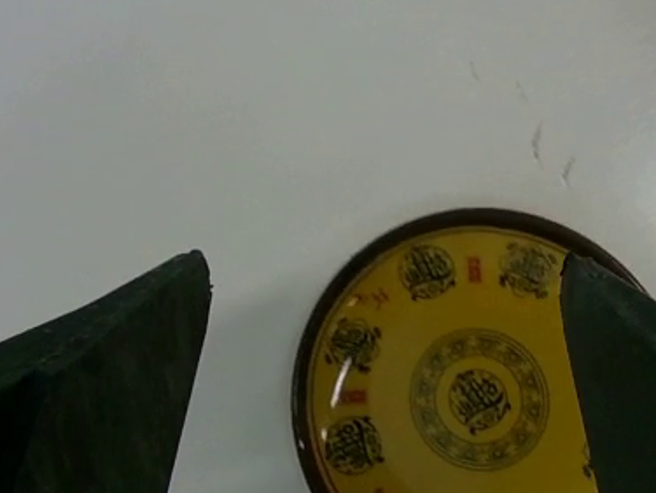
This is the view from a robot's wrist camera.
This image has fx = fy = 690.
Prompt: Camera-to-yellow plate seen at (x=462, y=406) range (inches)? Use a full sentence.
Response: The picture puts the yellow plate seen at (x=462, y=406) at a depth of 10.7 inches.

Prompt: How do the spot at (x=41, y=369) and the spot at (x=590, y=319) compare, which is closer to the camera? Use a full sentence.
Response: Between the spot at (x=41, y=369) and the spot at (x=590, y=319), the one more in the foreground is the spot at (x=41, y=369).

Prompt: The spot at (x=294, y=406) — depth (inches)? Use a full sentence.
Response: The camera sees the spot at (x=294, y=406) at a depth of 11.2 inches.

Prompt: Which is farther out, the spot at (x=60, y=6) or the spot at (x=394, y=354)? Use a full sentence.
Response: Between the spot at (x=60, y=6) and the spot at (x=394, y=354), the object deeper in the scene is the spot at (x=60, y=6).

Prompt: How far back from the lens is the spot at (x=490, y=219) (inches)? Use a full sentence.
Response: Along the camera's viewing axis, the spot at (x=490, y=219) is 10.3 inches out.

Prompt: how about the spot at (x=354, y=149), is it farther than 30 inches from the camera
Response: no

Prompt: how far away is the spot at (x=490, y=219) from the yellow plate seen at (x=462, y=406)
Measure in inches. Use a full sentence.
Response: The actual distance between the yellow plate seen at (x=462, y=406) and the spot at (x=490, y=219) is close to 3.0 inches.

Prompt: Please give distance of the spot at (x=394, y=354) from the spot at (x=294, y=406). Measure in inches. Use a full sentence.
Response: The Euclidean distance from the spot at (x=394, y=354) to the spot at (x=294, y=406) measures 1.8 inches.

